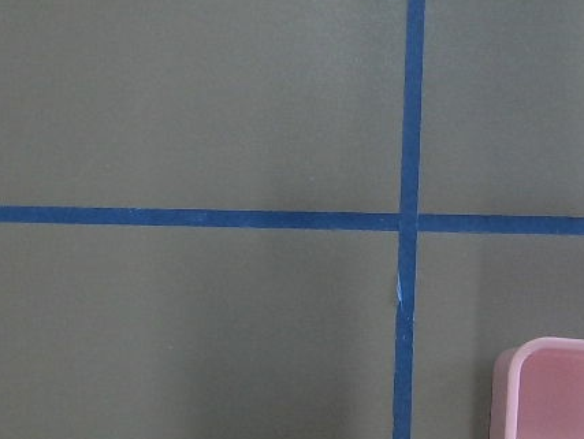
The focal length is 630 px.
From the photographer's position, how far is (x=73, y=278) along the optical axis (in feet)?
1.25

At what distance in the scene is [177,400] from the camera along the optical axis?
1.182 ft

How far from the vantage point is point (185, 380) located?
0.36 m

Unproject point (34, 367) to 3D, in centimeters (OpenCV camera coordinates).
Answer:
(-15.0, 8.7, 37.8)

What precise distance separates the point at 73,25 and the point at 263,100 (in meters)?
0.13

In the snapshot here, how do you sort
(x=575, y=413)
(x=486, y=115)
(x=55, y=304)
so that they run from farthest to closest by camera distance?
(x=55, y=304)
(x=486, y=115)
(x=575, y=413)

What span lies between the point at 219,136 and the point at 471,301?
17.3 centimetres

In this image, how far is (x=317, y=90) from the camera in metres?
0.37

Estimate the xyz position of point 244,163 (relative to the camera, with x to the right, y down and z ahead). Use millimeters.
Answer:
(-27, -32, 373)

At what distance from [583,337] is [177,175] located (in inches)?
9.67

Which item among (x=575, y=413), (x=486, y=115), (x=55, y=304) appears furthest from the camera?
(x=55, y=304)

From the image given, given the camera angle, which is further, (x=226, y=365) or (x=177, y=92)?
(x=177, y=92)

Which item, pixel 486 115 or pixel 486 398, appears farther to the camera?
pixel 486 115

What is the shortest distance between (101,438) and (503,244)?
253 millimetres

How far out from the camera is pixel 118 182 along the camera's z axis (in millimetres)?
384

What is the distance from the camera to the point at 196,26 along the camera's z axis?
1.277 feet

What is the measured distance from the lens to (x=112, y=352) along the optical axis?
14.60 inches

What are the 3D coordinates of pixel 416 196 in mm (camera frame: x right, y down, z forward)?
(70, -13, 353)

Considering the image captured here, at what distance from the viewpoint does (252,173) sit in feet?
1.22

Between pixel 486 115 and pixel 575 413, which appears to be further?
pixel 486 115

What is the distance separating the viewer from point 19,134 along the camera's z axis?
0.40m

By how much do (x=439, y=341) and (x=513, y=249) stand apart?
2.55 inches

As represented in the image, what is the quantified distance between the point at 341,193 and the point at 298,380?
0.356 feet
